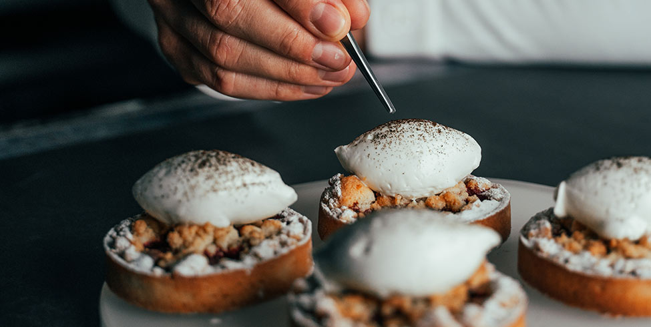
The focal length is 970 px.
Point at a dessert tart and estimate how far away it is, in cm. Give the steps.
Location: (207, 237)
Edge pixels: (107, 257), (308, 219)
Span in the image = sqrt((308 - 107)**2 + (257 - 219)**2) = 205 px
Physical span ~ 7.7 cm
Distance from the camera = focal length * physical span / span in the image = 970 * 7.7 / 205 = 36.4 cm
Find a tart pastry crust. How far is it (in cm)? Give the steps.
Location: (210, 283)
Edge pixels: (110, 287), (312, 267)
Span in the image = sqrt((312 - 110)**2 + (287 - 267)**2) = 203 px
Physical span ~ 7.4 cm
Distance from the camera = focal length * physical span / span in the image = 970 * 7.4 / 203 = 35.4 cm
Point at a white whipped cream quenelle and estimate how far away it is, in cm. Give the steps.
Location: (404, 253)
Edge pixels: (314, 260), (499, 243)
Span in the image = sqrt((499 - 314)**2 + (260 - 243)**2) = 186 px
Physical span ~ 6.0 cm
Distance from the camera = focal length * physical span / span in the image = 970 * 6.0 / 186 = 31.3 cm
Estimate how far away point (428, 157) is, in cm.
40.8
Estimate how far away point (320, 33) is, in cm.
45.6
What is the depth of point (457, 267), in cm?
31.3
